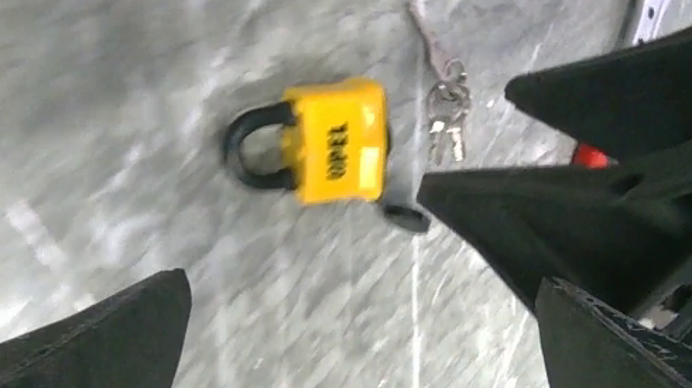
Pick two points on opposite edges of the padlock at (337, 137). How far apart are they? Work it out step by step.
Real size ≈ 4.9 cm
Opposite edges: (321, 201), (352, 80)
Apparent size = sqrt((352 - 321)^2 + (201 - 80)^2) = 125 px
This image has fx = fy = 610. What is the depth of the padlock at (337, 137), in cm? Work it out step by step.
Depth = focal length * real size / apparent size = 610 * 4.9 / 125 = 23.9 cm
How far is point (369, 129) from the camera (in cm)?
23.9
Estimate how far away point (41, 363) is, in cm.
8.8
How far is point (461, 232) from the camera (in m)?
0.208
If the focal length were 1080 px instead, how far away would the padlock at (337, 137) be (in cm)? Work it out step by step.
Depth = focal length * real size / apparent size = 1080 * 4.9 / 125 = 42.3 cm
